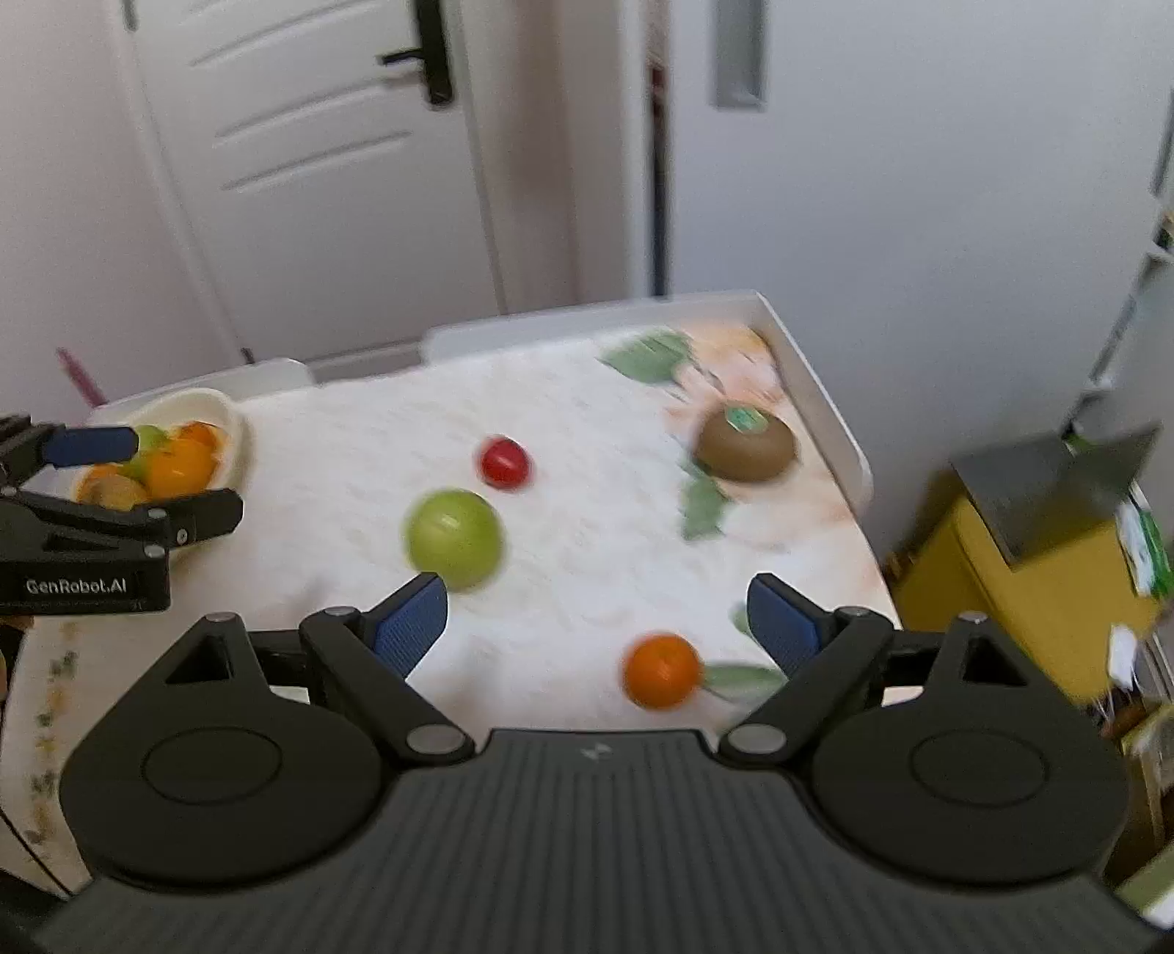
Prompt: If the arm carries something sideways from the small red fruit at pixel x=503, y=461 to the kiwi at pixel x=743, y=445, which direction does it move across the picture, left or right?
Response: right

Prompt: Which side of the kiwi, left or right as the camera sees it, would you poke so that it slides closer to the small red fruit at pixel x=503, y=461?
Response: right

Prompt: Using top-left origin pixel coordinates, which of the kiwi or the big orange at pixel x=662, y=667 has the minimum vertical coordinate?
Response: the kiwi

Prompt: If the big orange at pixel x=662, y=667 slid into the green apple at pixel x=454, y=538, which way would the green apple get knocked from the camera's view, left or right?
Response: left

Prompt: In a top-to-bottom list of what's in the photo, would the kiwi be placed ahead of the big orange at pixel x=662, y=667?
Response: yes

